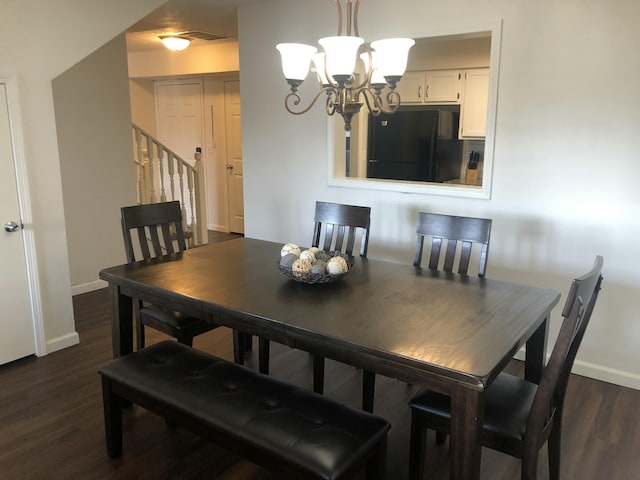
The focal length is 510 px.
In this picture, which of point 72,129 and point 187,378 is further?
point 72,129

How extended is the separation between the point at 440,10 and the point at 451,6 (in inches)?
2.9

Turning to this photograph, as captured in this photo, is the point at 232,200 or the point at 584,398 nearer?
the point at 584,398

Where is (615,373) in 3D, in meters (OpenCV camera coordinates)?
(1.75, 0.79, 3.02)

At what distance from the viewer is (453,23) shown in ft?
10.6

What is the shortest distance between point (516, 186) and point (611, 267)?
2.33ft

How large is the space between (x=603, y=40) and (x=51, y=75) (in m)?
3.23

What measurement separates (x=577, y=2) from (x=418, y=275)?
5.86ft

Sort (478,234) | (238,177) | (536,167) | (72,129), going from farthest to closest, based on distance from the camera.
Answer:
1. (238,177)
2. (72,129)
3. (536,167)
4. (478,234)

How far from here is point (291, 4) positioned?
3.92 metres

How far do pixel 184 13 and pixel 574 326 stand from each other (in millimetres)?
3990

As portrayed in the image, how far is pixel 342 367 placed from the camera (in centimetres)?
319

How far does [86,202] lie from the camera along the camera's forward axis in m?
4.57

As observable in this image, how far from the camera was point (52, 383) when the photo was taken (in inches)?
117

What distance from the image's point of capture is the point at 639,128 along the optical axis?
9.03ft

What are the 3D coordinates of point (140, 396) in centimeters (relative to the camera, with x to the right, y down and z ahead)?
(-73, 63, 207)

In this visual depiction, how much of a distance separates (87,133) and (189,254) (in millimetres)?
2291

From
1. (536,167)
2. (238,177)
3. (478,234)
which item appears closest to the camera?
(478,234)

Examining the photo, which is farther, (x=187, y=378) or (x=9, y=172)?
(x=9, y=172)

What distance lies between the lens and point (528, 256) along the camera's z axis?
321 cm

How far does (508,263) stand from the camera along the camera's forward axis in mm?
3295

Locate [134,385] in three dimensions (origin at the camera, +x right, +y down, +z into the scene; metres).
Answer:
(-0.76, 0.59, 2.09)

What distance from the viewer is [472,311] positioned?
2.01 metres
